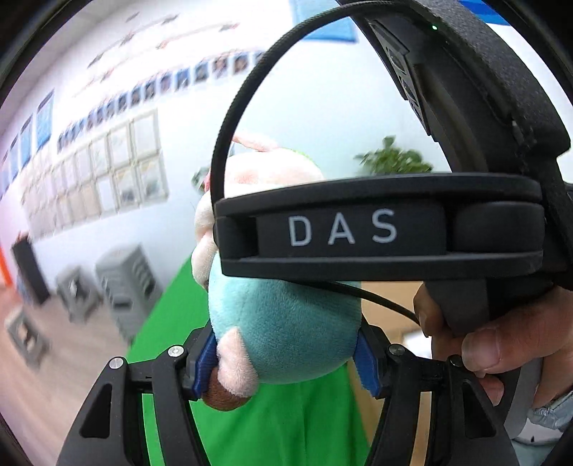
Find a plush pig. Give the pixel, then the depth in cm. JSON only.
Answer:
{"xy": [287, 323], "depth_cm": 8.2}

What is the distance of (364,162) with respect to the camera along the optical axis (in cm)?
147.0

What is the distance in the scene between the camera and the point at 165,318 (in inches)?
21.87

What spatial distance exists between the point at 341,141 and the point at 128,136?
1.878m

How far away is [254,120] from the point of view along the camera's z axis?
4.552 feet

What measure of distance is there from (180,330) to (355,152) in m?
1.528

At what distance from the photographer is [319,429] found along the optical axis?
0.256 m

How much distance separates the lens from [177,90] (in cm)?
132.1

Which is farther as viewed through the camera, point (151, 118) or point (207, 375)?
point (151, 118)

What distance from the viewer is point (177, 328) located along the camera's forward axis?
515 mm

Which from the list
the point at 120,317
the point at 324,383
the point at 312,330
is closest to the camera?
the point at 312,330

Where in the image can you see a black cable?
[234,112]

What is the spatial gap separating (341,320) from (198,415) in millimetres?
398

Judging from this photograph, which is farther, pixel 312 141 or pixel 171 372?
pixel 312 141

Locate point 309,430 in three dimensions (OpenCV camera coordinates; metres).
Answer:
(0.036, 0.302, 0.257)

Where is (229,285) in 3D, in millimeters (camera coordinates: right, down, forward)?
(-23, 17, 84)

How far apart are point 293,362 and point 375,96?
1747 mm

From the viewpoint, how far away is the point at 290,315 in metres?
0.082

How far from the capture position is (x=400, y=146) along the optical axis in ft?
4.580
